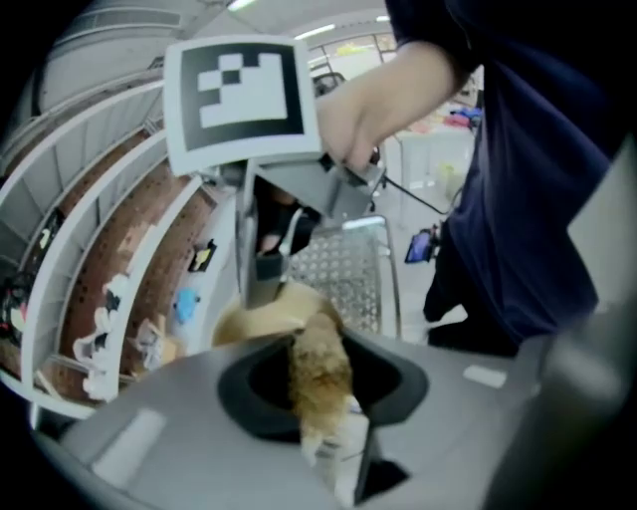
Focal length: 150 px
Do you think the point at (x=377, y=211) or the point at (x=194, y=249) is closer to the camera?
point at (x=194, y=249)
Do you think the point at (x=342, y=241) or the point at (x=196, y=217) is closer to the camera?
point at (x=342, y=241)
Do you think the point at (x=197, y=212) or the point at (x=415, y=182) is closer to the camera?
point at (x=197, y=212)
From where this photo was taken, how far away is the point at (x=211, y=229) in cm? No need to be exact.
114
How far is the point at (x=415, y=182) from the point at (x=194, y=249) in cm? No need to be exact.
230
